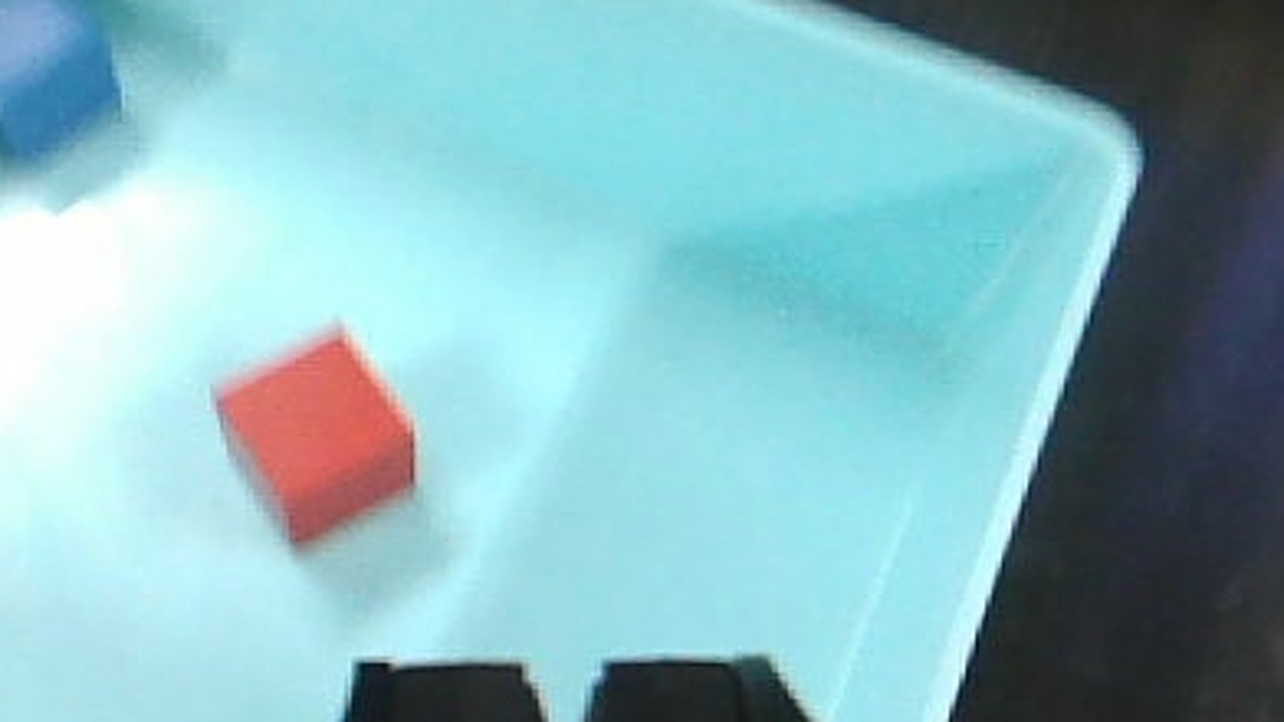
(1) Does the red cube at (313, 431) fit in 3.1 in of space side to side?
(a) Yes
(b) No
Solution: a
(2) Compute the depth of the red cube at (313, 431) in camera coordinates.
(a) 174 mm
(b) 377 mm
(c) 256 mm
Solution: b
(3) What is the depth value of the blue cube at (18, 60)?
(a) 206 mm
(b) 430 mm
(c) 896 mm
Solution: b
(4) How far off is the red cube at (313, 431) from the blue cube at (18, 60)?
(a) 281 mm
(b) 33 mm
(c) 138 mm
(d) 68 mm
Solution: c
